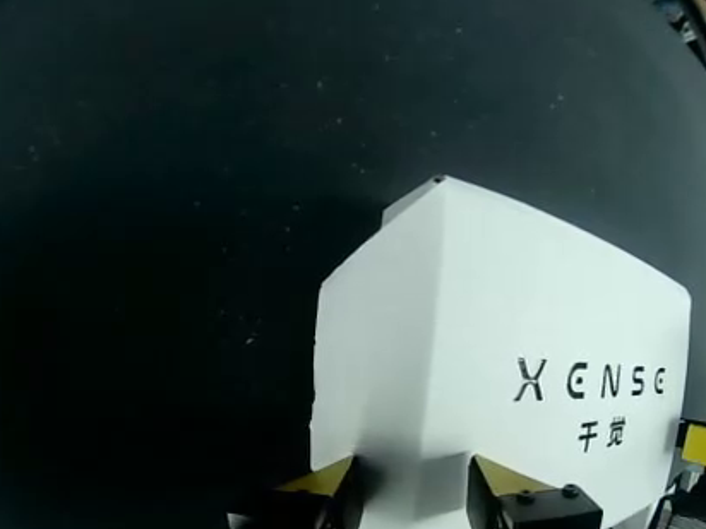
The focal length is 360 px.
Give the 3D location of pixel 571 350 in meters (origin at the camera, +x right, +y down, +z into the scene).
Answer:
(0.084, 0.031, 0.119)

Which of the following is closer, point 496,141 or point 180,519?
point 180,519

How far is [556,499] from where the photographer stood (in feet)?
0.199

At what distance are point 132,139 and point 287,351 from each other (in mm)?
110

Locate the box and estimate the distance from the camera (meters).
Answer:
(502, 341), 0.109 meters

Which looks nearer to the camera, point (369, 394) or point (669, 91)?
point (369, 394)

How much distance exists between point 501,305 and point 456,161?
81 mm

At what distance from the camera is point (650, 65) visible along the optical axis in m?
0.260

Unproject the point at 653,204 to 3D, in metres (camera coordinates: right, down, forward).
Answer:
(0.237, -0.063, 0.217)

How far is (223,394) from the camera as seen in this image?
0.122m

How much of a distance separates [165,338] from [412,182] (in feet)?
0.384

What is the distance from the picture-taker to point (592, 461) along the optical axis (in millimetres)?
116

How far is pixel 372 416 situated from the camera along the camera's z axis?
0.110 meters

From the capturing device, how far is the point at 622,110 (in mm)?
219

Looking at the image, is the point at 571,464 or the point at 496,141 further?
the point at 496,141

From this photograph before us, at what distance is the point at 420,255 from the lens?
0.369 ft

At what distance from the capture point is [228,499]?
4.55 inches

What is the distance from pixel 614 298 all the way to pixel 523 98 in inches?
5.01
